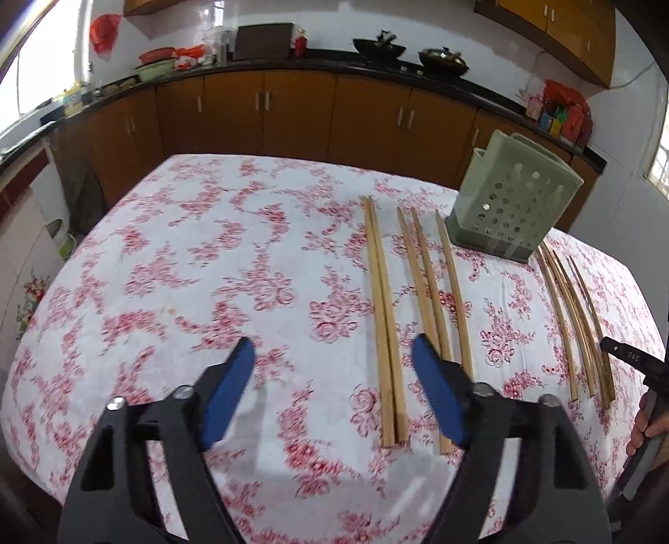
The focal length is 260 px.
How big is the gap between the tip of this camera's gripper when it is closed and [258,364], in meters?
0.064

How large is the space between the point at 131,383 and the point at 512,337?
0.318 meters

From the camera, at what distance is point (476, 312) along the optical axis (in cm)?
21.1

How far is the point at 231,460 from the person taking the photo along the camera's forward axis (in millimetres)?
113

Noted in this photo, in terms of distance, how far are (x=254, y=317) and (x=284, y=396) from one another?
64mm

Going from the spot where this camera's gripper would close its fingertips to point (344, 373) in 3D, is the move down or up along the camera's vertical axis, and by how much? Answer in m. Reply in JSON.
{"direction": "down", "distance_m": 0.033}

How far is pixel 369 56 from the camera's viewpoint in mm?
1054

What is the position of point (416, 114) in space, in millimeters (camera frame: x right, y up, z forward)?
(422, 802, 1093)

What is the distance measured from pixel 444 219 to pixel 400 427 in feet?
0.841

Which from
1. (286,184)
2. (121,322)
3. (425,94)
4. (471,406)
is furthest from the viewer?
(425,94)

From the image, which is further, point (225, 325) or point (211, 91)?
point (211, 91)

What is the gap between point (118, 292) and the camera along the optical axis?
0.173 metres

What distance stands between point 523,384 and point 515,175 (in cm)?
19.5

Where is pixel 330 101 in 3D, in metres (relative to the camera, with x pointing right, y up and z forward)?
(-0.015, 0.857, 1.099)

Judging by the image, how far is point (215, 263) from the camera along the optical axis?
0.699 feet

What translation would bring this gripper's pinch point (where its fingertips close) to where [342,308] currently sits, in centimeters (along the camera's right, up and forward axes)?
(0.7, 0.7, 6.9)

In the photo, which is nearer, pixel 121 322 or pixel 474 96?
pixel 121 322

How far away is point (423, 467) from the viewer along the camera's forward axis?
121 mm

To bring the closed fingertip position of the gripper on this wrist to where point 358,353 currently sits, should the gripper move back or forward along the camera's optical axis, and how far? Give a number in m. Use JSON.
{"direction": "forward", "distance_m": 0.044}

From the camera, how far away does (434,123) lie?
111.0cm

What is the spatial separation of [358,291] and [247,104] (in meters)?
1.375

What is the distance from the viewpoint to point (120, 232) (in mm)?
220

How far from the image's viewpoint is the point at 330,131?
1219 mm

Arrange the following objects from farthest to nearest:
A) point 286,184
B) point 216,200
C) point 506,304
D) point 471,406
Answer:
point 286,184
point 216,200
point 506,304
point 471,406

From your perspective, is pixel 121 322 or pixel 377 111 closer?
pixel 121 322

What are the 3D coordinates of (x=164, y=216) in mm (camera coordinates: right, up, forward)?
(-195, 64, 246)

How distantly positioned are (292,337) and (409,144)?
1347 mm
